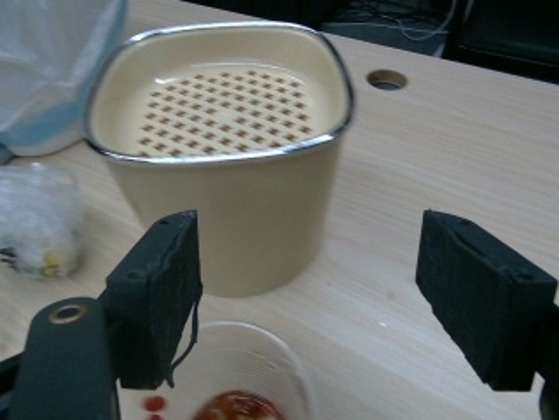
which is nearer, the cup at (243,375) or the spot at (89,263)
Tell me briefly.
The cup at (243,375) is nearer.
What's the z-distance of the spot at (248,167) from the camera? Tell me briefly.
The camera is 17.3 cm from the spot at (248,167).
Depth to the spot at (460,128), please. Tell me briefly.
The depth is 39.1 cm.
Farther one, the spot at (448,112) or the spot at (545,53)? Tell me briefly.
The spot at (545,53) lies farther out.
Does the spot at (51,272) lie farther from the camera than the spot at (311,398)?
Yes
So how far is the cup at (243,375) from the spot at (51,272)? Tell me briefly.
It's about 15.2 cm.
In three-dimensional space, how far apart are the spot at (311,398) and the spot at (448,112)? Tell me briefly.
Just about 32.8 cm.
